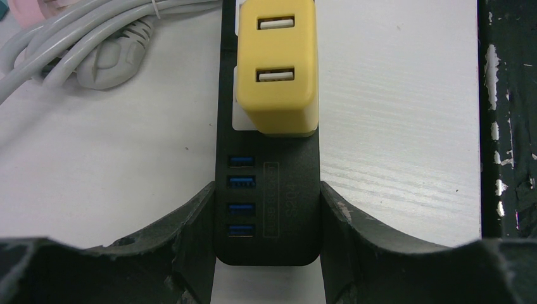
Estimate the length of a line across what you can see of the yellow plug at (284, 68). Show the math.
True span ~ 2.6 cm
Opposite edges: (237, 68), (317, 68)
Span in the image = 317 - 237 = 80 px
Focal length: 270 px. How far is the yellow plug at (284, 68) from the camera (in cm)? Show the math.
Distance from the camera = focal length * true span / span in the image = 270 * 2.6 / 80 = 8.8 cm
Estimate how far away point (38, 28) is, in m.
0.151
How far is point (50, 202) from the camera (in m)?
0.162
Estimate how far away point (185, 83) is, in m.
0.181
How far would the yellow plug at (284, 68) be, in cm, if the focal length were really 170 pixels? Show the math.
Distance from the camera = focal length * true span / span in the image = 170 * 2.6 / 80 = 5.5 cm
